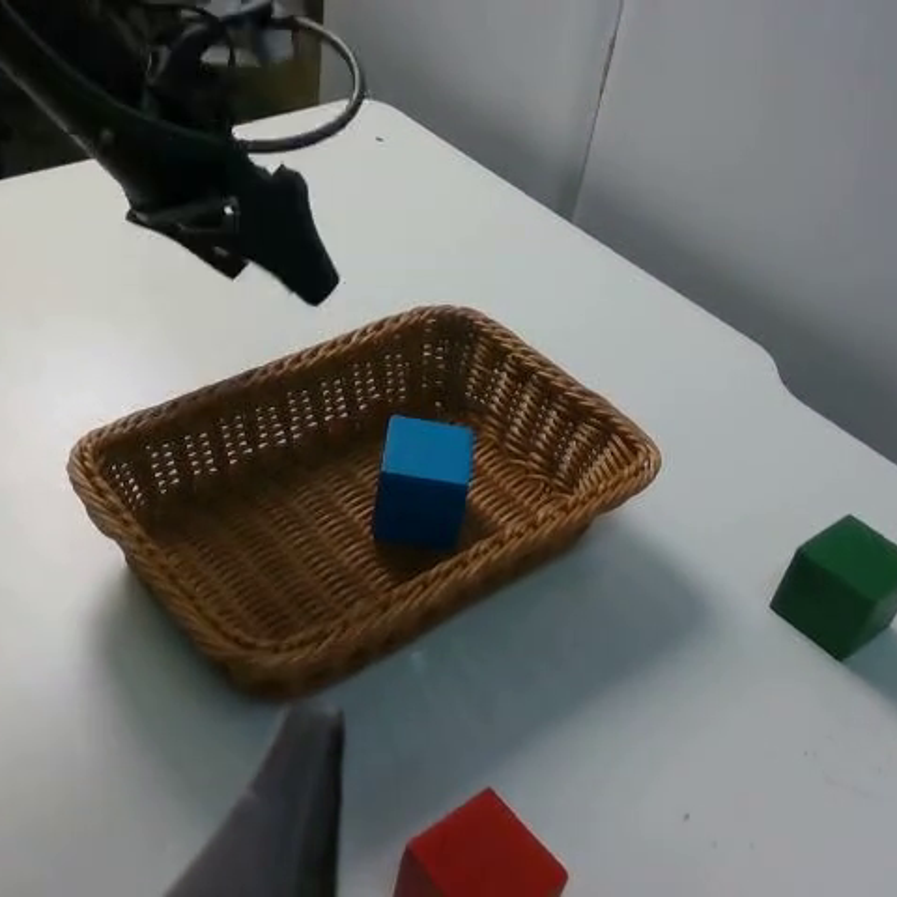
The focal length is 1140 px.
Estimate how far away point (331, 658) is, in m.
0.542
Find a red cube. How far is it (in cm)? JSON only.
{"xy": [481, 851], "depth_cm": 46.4}
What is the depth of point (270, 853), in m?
0.083
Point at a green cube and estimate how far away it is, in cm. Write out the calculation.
Location: (845, 585)
Edge pixels: (807, 637), (880, 535)
Size in the image = sqrt((880 - 807)**2 + (637 - 535)**2) = 125 px
True size ~ 6.9 cm
Distance from the camera = focal length * true size / size in the image = 1140 * 6.9 / 125 = 62.9 cm
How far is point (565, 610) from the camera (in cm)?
64.2
